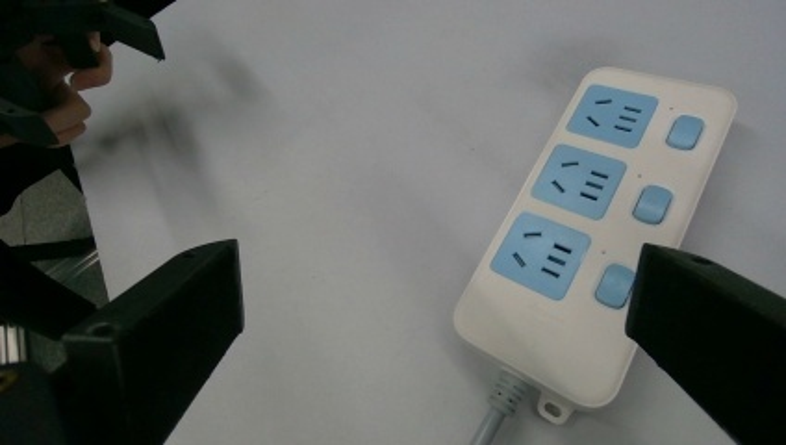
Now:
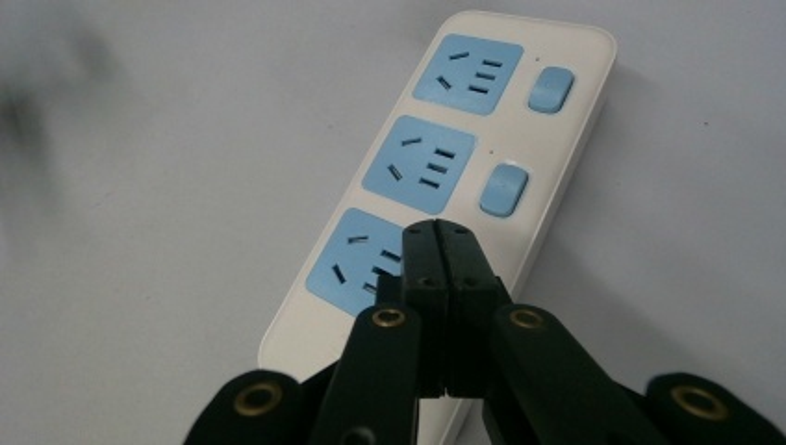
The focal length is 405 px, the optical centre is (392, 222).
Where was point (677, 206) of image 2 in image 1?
[783, 227]
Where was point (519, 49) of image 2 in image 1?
[655, 100]
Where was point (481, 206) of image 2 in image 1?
[634, 215]
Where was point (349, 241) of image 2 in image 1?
[525, 236]
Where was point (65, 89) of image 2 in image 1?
[212, 103]
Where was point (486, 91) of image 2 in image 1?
[630, 130]
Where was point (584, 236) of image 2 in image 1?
[704, 246]
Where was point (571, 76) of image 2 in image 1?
[702, 123]
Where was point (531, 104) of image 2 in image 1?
[669, 142]
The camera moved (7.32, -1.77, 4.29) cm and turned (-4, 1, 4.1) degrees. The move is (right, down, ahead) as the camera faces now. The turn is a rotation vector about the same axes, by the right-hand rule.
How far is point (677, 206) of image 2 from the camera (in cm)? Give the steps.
Same point in image 1: (783, 227)
Lens distortion: small
Corrected for the turn = (783, 227) rotated by (4, -1, -4.1) degrees = (769, 171)
Parallax in x = 769 - 677 = 92 px
Pixels from centre = 769 - 392 = 377 px
Depth = (focal length * move right - pixels from centre * move ahead) / parallax = (405 * 7.32 - 377 * 4.29) / 92 = (2964.6 - 1617.33) / 92 = 1347.27 / 92 = 14.6 cm
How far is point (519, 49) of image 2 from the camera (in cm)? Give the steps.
Same point in image 1: (655, 100)
Lens distortion: small
Corrected for the turn = (655, 100) rotated by (4, -1, -4.1) degrees = (641, 51)
Parallax in x = 641 - 519 = 122 px
Pixels from centre = 641 - 392 = 249 px
Depth = (focal length * move right - pixels from centre * move ahead) / parallax = (405 * 7.32 - 249 * 4.29) / 122 = (2964.6 - 1068.21) / 122 = 1896.39 / 122 = 15.5 cm
